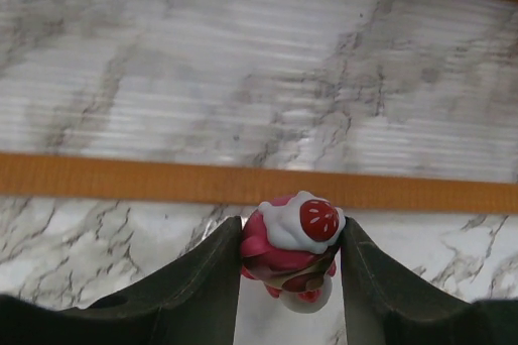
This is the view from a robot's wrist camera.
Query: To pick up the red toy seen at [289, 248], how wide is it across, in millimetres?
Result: 31 mm
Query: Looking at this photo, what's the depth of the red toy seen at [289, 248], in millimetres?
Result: 123 mm
